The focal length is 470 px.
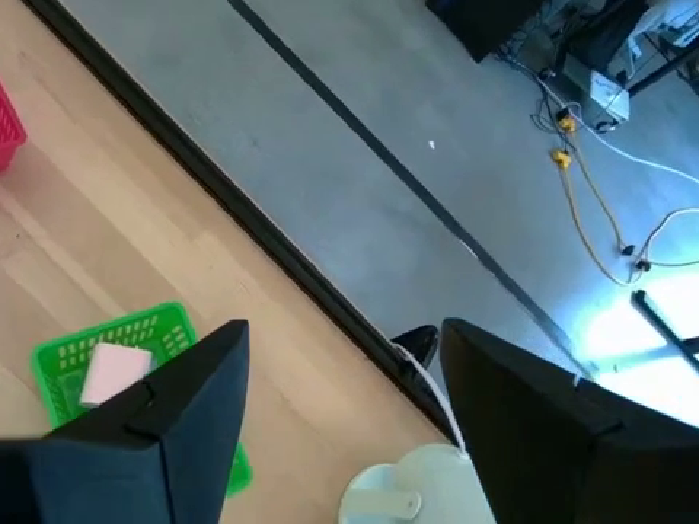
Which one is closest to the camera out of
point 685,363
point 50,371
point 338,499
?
point 50,371

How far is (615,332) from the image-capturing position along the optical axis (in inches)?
92.61

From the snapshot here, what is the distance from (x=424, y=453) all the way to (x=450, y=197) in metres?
1.77

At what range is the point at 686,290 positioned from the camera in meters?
2.88

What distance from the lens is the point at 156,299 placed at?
1.376ft

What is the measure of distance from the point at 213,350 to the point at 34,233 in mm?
390

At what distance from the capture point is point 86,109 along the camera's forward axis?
0.45 metres

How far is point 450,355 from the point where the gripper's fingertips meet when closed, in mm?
22

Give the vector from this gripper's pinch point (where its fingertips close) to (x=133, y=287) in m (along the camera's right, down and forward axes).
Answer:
(-0.196, 0.005, 0.302)

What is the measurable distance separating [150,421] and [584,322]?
247.5cm

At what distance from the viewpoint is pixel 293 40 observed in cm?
196.3

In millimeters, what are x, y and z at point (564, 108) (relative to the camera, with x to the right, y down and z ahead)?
(1249, -900, 2875)

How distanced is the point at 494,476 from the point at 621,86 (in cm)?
373.5

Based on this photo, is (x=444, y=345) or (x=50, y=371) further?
(x=50, y=371)

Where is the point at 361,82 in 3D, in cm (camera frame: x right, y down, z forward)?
(5.0, -79.0, 208.3)

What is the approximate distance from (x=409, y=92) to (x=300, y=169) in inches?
32.60

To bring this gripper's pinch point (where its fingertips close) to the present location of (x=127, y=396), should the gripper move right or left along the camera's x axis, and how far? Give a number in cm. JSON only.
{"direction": "left", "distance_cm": 3.3}

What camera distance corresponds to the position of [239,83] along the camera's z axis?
5.650 ft

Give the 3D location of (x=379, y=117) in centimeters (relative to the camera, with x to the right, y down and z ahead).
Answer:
(12.4, -62.5, 205.6)

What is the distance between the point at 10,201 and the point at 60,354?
0.515ft

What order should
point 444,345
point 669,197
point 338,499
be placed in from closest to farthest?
point 444,345 → point 338,499 → point 669,197

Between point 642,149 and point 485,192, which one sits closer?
point 485,192

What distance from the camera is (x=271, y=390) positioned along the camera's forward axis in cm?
44.6

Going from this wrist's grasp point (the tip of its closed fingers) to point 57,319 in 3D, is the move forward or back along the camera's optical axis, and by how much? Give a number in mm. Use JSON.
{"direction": "forward", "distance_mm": 260}

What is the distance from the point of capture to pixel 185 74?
160.6 cm

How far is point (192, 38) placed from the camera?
1.69 meters

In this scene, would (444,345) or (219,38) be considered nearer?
(444,345)
